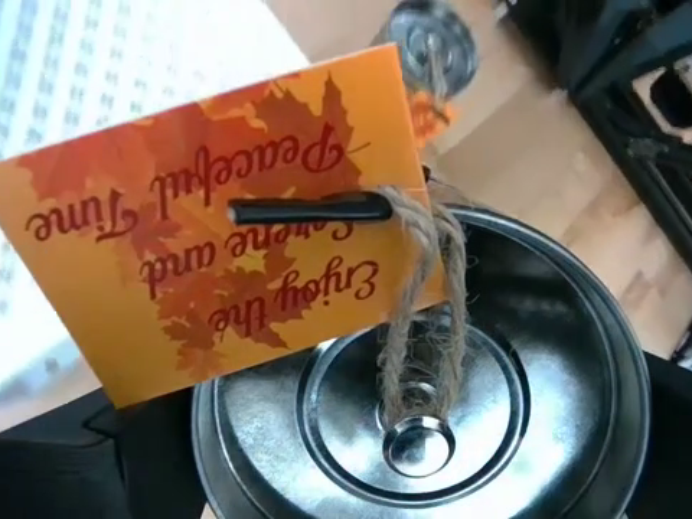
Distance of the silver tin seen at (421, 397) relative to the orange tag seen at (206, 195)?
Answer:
Close to 4.7 cm.
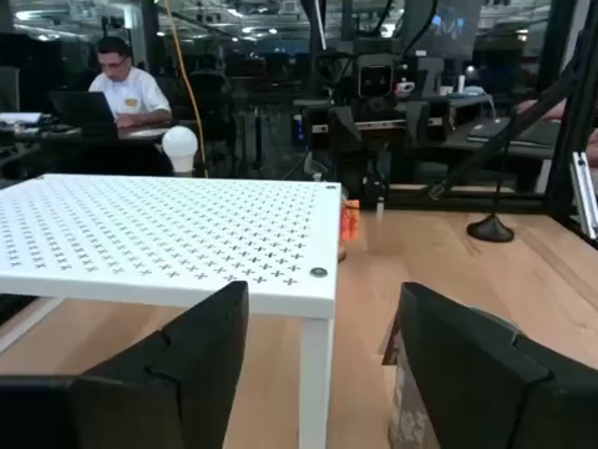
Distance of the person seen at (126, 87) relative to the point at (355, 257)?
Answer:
Close to 258.8 cm.
